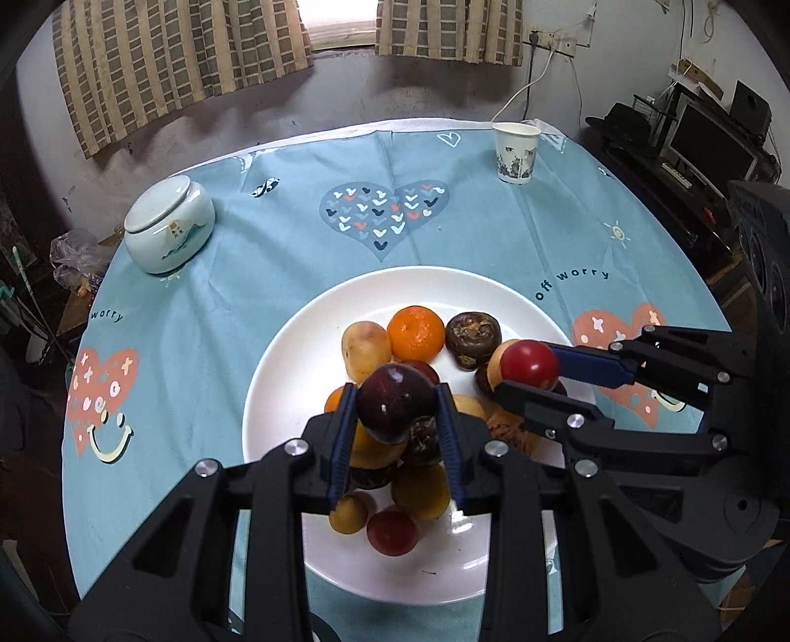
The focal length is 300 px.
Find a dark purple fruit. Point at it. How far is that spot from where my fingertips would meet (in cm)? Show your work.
Where the fingertips would meet: pixel (394, 392), depth: about 13.1 cm
Dark purple fruit: pixel (396, 393), depth: about 10.7 cm
Forward = object depth - fingertip depth = 10.7 - 13.1 = -2.4 cm
Right of the fingertips: about 0.1 cm
Down from the fingertips: about -0.6 cm
Distance = sqrt(forward^2 + right^2 + down^2) = sqrt((-2.4)^2 + 0.1^2 + (-0.6)^2) = 2.5 cm
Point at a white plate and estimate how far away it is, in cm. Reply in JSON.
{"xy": [300, 366], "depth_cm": 22.4}
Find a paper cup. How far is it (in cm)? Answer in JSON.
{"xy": [517, 139], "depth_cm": 33.6}
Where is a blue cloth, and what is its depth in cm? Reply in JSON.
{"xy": [171, 348], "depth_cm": 24.3}
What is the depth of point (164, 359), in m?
0.235
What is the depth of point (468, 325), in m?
0.226
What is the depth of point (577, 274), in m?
0.293
